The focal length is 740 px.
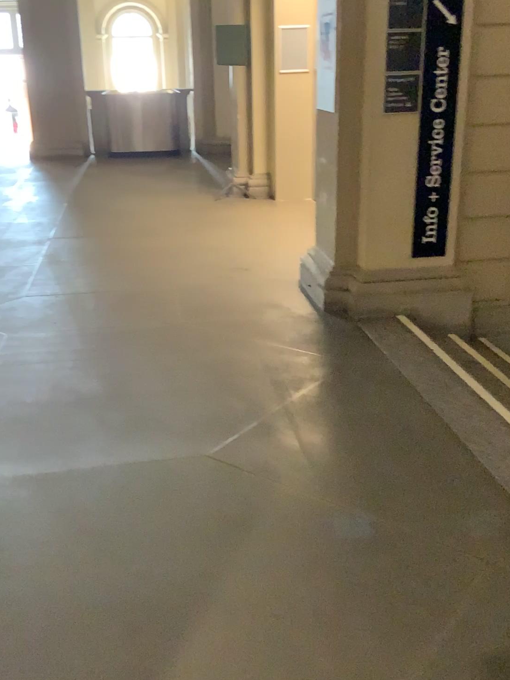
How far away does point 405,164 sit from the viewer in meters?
4.27

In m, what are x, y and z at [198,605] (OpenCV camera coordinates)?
(-0.16, 0.76, 2.19)

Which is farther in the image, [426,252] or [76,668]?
[426,252]

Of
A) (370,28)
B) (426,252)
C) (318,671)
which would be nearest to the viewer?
(318,671)

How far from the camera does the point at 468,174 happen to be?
4.49m

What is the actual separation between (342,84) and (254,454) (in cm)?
241

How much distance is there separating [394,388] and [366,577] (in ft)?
4.47

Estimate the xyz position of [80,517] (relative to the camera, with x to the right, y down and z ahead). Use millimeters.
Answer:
(-602, 610, 2592)

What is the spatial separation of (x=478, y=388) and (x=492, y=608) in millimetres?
1597

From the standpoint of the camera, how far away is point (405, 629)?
210 cm

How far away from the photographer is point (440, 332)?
14.3 ft

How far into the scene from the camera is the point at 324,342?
409 centimetres

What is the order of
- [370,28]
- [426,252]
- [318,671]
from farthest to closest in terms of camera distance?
[426,252] > [370,28] > [318,671]

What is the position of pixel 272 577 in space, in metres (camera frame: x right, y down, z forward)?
(0.05, 0.72, 2.30)

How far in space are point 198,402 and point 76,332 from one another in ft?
3.90

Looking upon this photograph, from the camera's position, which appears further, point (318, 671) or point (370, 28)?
point (370, 28)

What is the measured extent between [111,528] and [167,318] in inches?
82.0

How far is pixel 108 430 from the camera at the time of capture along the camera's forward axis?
126 inches

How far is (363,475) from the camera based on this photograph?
2820 mm

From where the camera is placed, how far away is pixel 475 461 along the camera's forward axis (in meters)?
2.90

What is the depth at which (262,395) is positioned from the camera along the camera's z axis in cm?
349

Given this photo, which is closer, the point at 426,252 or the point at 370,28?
the point at 370,28

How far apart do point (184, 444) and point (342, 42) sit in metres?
2.54
